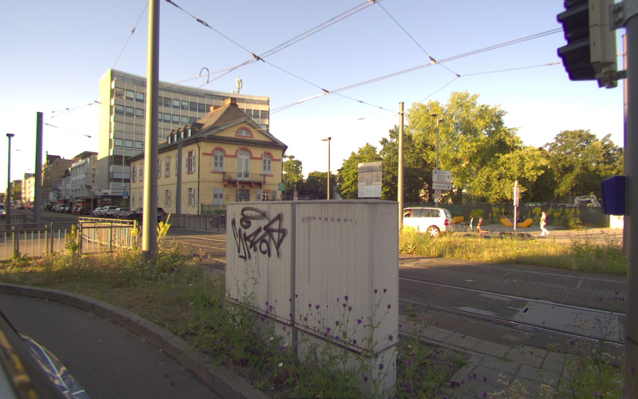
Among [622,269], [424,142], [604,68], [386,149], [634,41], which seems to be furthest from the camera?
[424,142]

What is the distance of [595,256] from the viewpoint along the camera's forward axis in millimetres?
9564

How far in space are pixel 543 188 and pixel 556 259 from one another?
7223 centimetres

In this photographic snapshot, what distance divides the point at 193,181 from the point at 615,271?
3613 centimetres

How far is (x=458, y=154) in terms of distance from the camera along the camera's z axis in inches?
2029

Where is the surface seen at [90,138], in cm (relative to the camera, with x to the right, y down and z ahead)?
(-1364, -354, 2024)

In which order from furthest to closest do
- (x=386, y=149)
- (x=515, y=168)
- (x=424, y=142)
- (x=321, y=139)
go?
(x=424, y=142) > (x=386, y=149) > (x=515, y=168) > (x=321, y=139)

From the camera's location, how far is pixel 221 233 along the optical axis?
18803 millimetres

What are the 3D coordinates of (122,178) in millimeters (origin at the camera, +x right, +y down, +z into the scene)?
(-37503, -3815, 64928)

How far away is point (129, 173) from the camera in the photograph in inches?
2587

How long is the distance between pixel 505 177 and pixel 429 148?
15.0 meters

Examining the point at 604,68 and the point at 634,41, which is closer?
the point at 634,41

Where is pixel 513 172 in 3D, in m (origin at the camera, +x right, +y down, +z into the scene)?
(31.54, -3.99, 52.45)

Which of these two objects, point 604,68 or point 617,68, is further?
point 604,68

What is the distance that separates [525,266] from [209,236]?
13807mm

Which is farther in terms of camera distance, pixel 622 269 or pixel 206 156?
pixel 206 156

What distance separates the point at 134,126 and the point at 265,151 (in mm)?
41474

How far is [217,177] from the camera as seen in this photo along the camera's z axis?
3682cm

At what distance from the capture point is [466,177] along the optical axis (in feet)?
186

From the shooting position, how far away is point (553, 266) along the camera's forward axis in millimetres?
8542

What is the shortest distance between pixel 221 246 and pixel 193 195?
26.7 m

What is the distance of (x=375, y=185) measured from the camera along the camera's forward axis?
57724 millimetres

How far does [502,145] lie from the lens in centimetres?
6251
